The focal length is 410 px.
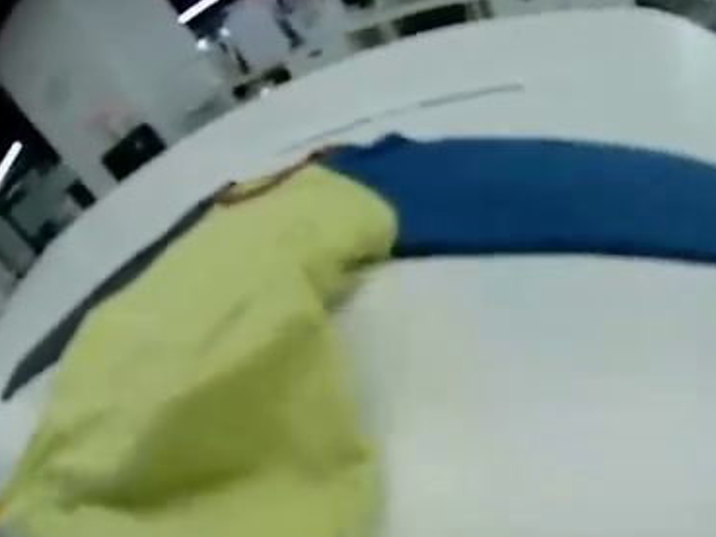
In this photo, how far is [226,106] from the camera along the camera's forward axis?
102.84 inches

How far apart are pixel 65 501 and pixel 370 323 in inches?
8.91

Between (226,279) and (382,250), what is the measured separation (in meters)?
0.11

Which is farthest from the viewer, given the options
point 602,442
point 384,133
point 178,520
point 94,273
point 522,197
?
point 94,273

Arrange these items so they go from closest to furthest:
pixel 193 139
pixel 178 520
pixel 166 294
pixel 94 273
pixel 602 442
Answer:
pixel 602 442 → pixel 178 520 → pixel 166 294 → pixel 94 273 → pixel 193 139

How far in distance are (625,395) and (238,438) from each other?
149mm

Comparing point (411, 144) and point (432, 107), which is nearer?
point (411, 144)

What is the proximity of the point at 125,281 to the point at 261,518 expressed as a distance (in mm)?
380

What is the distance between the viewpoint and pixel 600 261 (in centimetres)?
16.9

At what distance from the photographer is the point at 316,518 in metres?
0.12

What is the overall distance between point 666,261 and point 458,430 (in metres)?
0.13

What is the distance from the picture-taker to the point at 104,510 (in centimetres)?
17.0

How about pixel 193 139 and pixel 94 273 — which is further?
pixel 193 139

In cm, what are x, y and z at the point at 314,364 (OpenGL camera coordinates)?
(-1.7, -3.6, -15.1)

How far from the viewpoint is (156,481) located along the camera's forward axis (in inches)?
6.05

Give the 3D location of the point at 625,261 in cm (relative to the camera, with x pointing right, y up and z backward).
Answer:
(12.4, 1.1, -16.3)

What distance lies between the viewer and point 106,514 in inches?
6.53

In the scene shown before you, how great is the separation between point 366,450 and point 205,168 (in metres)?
0.59

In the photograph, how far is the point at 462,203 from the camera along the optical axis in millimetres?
238

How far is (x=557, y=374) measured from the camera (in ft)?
0.45

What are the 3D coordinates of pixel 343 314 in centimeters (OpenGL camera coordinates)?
(-0.8, -2.4, -21.1)

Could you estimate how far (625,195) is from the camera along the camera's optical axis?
19.3 centimetres

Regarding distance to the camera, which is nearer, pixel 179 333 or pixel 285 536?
pixel 285 536
